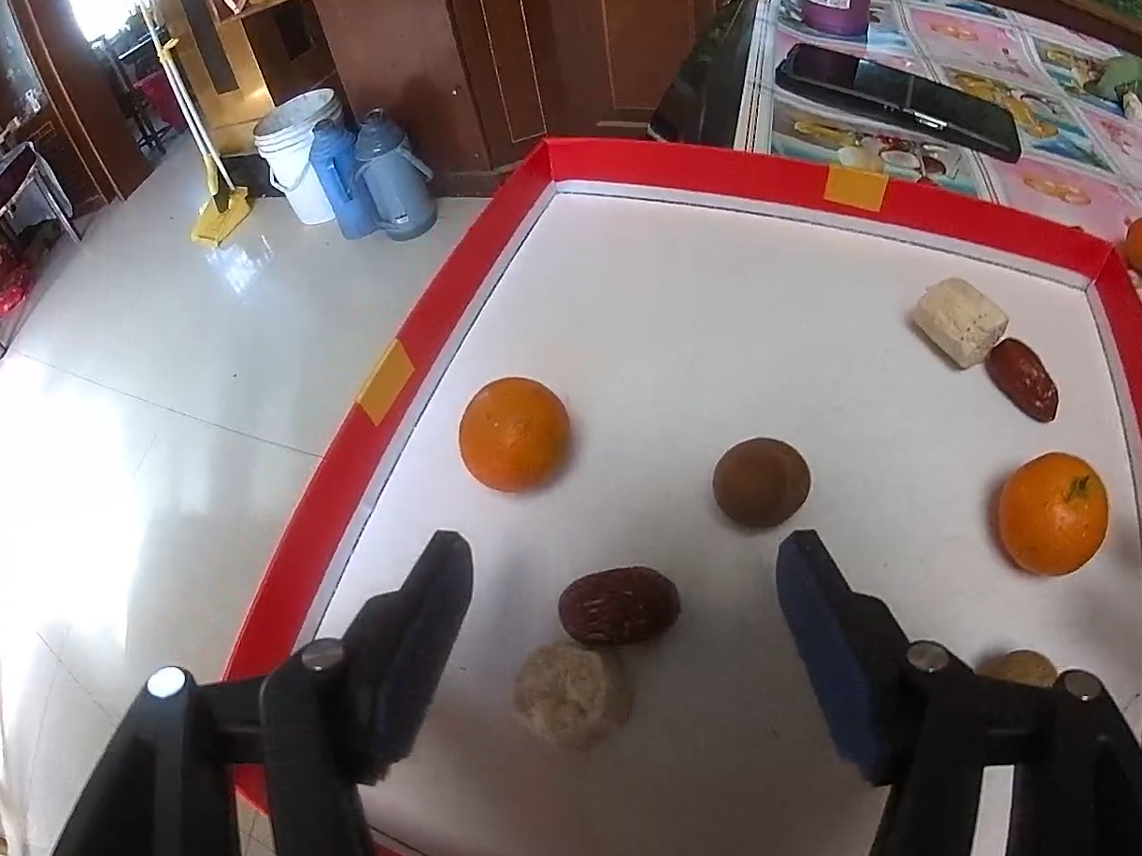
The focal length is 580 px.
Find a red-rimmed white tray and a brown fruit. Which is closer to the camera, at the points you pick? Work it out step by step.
Red-rimmed white tray: pixel (701, 301), depth: about 20.4 cm
Brown fruit: pixel (628, 605), depth: about 12.6 cm
Compare the depths: 12.6 < 20.4
Closer: brown fruit
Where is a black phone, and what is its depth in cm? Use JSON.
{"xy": [830, 78], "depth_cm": 32.1}
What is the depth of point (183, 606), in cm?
91.0
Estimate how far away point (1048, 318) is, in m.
0.188
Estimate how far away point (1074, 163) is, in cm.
28.7
